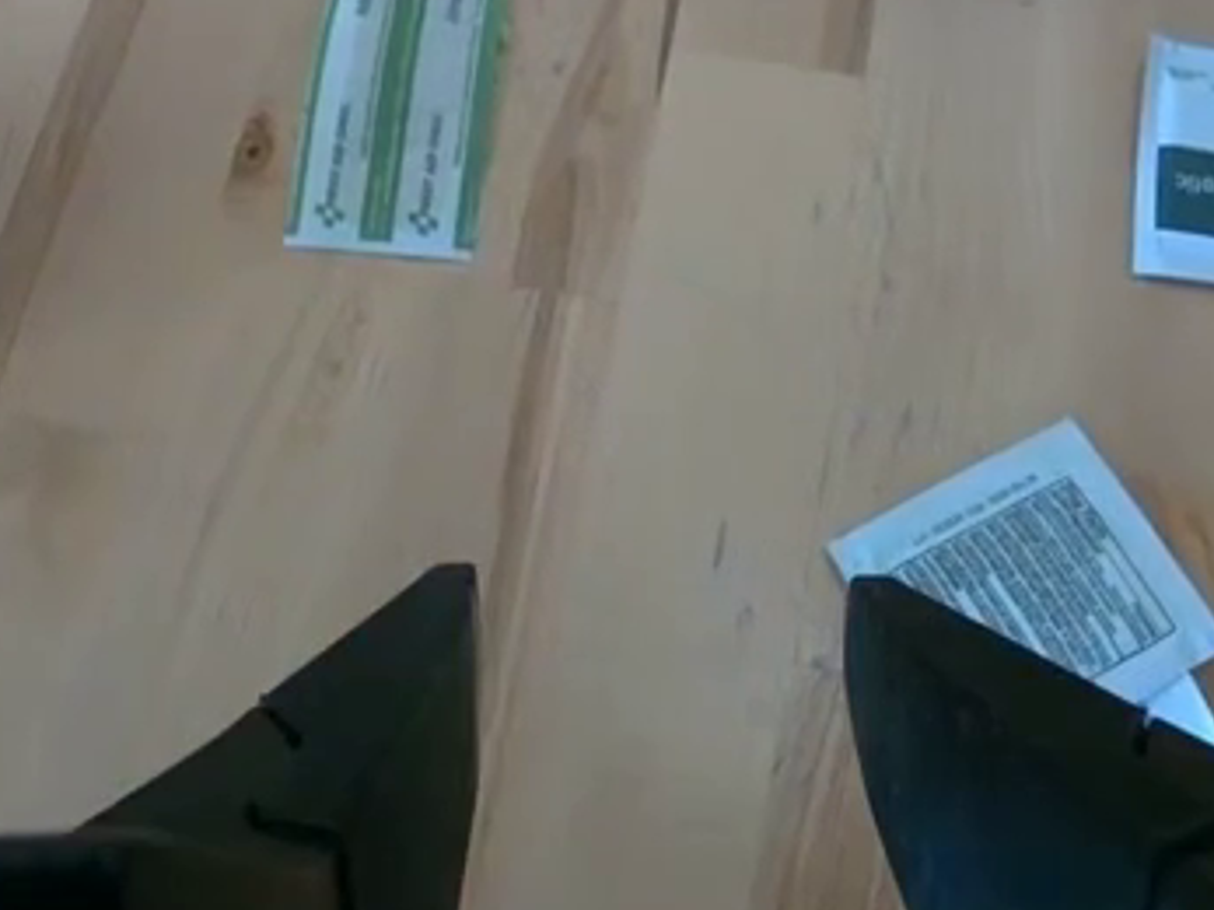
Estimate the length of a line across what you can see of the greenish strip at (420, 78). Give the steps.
Real size ≈ 4.1 cm
Opposite edges: (312, 63), (496, 90)
Size in pixels = √((496 - 312)² + (90 - 63)²) = 186 px
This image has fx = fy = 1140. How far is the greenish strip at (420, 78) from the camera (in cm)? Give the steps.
Depth = focal length × real size / size in pixels = 1140 × 4.1 / 186 = 25.1 cm
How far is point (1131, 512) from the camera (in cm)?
21.5
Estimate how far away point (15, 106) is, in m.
0.247
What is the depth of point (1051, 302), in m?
0.232
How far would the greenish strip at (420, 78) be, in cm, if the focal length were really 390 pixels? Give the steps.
Depth = focal length × real size / size in pixels = 390 × 4.1 / 186 = 8.6 cm
